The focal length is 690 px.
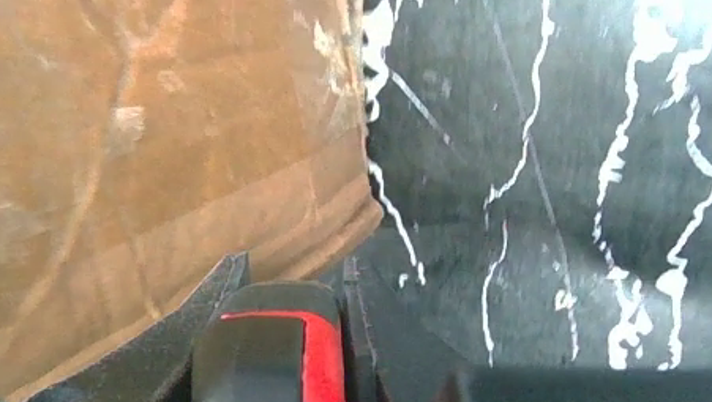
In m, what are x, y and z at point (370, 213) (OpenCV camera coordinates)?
(0.005, 0.004, 0.240)

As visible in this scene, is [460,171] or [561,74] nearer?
[561,74]

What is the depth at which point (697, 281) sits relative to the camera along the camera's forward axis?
196mm

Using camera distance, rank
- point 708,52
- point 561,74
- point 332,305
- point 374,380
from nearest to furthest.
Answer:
point 374,380 → point 332,305 → point 708,52 → point 561,74

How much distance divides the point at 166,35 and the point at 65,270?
0.209 ft

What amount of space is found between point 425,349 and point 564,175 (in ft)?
0.430

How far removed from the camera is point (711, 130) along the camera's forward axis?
0.187 metres

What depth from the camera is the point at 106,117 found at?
0.154 metres

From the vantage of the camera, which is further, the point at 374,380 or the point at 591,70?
the point at 591,70

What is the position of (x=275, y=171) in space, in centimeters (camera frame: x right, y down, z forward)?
(-2.4, -0.9, 19.9)

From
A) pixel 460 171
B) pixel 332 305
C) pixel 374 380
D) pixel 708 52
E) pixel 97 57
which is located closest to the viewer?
pixel 374 380

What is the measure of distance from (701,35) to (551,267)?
3.12 inches

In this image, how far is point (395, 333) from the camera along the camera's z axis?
99 mm

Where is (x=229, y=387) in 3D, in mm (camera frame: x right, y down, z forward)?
(-15, 22, 82)

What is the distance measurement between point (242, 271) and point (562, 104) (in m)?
0.117

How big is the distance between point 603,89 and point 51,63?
147 millimetres

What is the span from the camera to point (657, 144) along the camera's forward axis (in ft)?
0.638

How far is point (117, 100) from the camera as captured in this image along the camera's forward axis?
0.513ft

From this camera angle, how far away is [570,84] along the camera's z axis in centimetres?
20.3

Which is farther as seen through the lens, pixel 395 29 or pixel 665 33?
pixel 395 29

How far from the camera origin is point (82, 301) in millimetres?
147

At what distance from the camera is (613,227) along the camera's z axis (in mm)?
205
